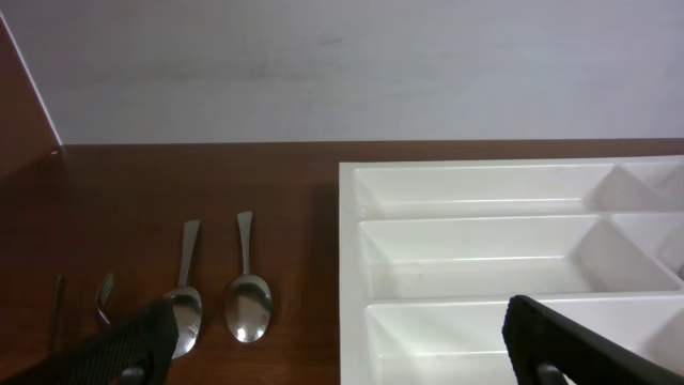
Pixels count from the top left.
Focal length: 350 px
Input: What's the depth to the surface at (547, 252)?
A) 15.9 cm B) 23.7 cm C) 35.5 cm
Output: C) 35.5 cm
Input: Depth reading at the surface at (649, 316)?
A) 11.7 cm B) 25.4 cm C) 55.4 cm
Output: B) 25.4 cm
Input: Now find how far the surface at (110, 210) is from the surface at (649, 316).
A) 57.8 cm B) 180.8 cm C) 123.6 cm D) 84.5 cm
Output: A) 57.8 cm
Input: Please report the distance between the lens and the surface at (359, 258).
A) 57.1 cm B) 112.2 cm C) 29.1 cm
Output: C) 29.1 cm
